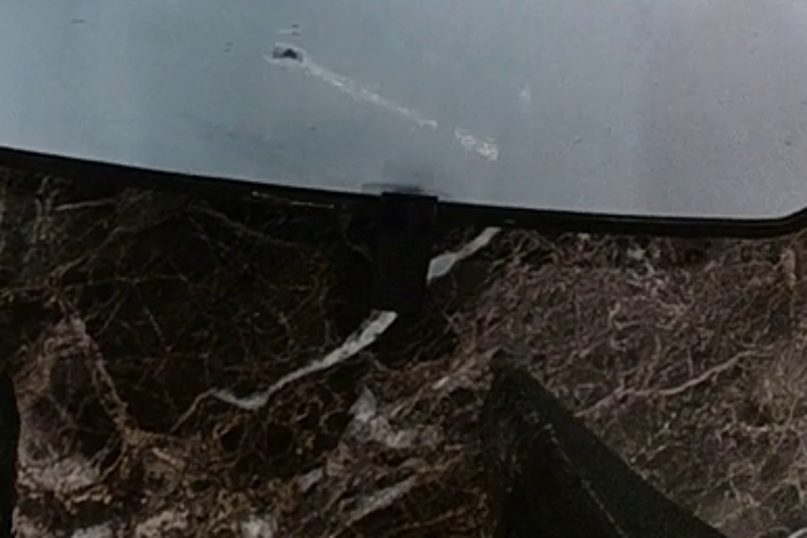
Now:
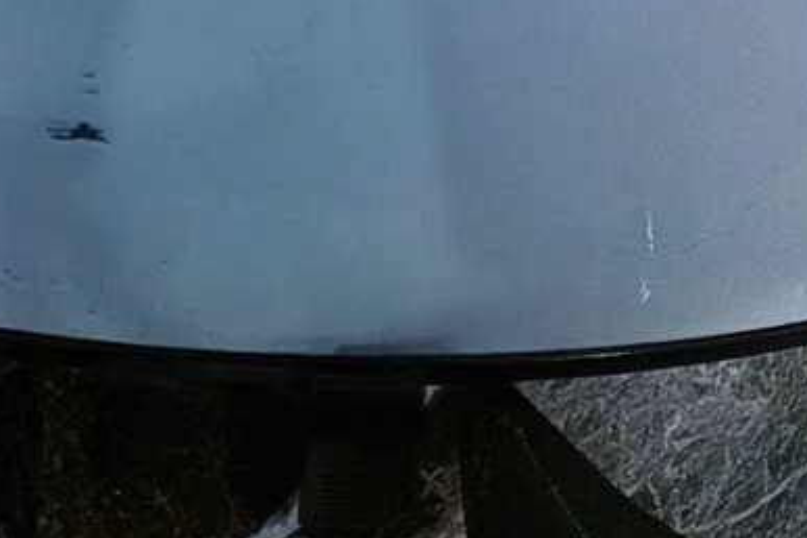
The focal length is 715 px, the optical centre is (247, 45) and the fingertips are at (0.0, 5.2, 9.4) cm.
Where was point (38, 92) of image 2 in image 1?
[269, 32]
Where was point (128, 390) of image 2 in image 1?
[270, 248]
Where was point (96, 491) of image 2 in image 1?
[243, 313]
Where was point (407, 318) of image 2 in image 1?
[426, 174]
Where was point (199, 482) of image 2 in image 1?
[308, 309]
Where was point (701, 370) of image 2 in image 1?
[633, 273]
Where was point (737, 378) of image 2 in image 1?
[662, 287]
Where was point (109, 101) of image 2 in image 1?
[302, 38]
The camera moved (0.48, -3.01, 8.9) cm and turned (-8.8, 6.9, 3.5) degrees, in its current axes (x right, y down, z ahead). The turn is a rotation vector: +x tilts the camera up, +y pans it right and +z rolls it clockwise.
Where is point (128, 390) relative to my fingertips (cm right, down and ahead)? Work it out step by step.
In image 1: (270, 248)
Lens distortion: too large to triangulate
Depth: about 10.6 cm
Right of the camera: about -1.9 cm
Down from the camera: about 5.6 cm
From the fingertips = (right, down, depth) - fingertips = (-1.9, 5.6, 10.6) - (0.0, 5.2, 9.4) = (-1.9, 0.4, 1.2) cm
Between the fingers? maybe
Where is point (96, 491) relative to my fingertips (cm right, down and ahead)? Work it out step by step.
In image 1: (243, 313)
Lens distortion: too large to triangulate
Depth: about 10.1 cm
Right of the camera: about -2.5 cm
Down from the camera: about 7.4 cm
From the fingertips = (right, down, depth) - fingertips = (-2.5, 7.4, 10.1) - (0.0, 5.2, 9.4) = (-2.5, 2.2, 0.7) cm
Between the fingers? no
